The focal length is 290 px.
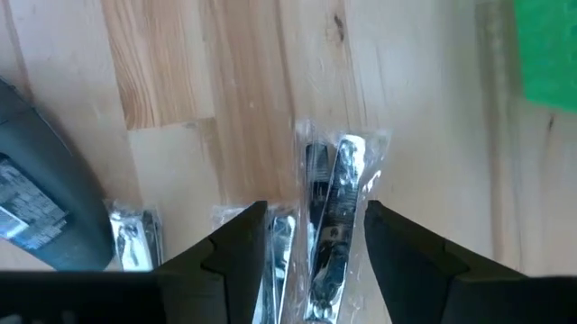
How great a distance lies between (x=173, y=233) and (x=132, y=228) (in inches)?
0.76

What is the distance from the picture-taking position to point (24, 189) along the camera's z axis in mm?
112

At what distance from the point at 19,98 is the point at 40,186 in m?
0.04

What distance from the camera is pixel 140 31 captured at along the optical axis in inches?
5.05

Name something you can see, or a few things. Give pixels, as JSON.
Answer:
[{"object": "clear packet", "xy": [329, 224]}]

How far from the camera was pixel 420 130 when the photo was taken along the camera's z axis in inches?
4.78

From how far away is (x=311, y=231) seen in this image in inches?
5.15

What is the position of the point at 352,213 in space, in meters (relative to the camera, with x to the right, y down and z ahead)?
(0.028, 0.022, 0.127)

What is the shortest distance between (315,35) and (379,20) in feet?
0.09

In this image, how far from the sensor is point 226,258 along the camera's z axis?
0.06 metres

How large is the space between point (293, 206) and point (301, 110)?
0.140ft

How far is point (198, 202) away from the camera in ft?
0.45

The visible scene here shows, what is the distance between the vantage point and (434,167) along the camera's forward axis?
123mm

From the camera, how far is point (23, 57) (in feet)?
0.44

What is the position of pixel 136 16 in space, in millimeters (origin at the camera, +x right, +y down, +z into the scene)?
(-67, -64, 128)

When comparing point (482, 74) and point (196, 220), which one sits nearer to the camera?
point (482, 74)
